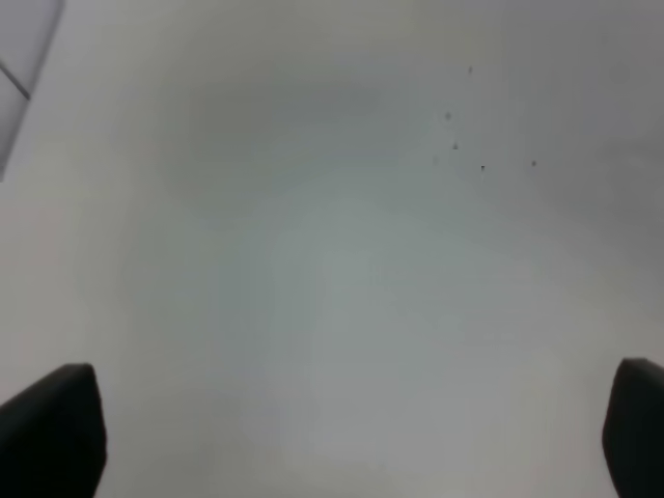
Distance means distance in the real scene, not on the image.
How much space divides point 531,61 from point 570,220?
0.117 metres

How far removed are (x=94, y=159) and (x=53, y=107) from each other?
54 mm

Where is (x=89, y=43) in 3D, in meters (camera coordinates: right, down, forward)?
(-0.182, -0.154, 0.466)

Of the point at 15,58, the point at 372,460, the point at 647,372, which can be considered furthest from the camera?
the point at 15,58

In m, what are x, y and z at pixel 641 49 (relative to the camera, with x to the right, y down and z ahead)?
(0.209, -0.140, 0.438)

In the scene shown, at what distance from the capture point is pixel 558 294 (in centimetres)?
39.1

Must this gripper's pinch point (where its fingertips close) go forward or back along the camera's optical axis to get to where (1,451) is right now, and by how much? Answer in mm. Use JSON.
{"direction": "back", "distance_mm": 32}

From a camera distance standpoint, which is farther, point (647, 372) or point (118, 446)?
point (118, 446)

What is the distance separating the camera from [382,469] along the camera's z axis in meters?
0.360

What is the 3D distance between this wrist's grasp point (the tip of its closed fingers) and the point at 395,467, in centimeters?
25.5

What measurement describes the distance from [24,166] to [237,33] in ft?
0.576

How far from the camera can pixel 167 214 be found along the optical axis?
42.1cm

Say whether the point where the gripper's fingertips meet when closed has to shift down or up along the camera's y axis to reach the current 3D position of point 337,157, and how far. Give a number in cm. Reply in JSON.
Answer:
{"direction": "up", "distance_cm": 9.5}

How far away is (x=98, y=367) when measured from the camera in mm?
394

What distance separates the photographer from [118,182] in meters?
0.430

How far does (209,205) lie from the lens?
42.1cm

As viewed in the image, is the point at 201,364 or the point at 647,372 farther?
the point at 201,364

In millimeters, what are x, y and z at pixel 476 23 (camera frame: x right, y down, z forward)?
(99, -164, 452)

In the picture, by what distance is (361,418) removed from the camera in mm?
372

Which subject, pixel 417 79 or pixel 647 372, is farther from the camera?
pixel 417 79

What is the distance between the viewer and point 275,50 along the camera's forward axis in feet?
1.493

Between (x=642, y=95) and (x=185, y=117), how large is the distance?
1.024 ft

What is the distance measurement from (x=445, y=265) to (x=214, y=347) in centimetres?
15.5

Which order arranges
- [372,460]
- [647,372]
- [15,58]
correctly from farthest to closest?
1. [15,58]
2. [372,460]
3. [647,372]

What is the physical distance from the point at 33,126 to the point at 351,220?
0.235m

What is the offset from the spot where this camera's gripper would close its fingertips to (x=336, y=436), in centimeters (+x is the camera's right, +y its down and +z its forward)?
(-0.4, 7.7, 24.6)

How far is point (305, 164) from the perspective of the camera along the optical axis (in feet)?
1.398
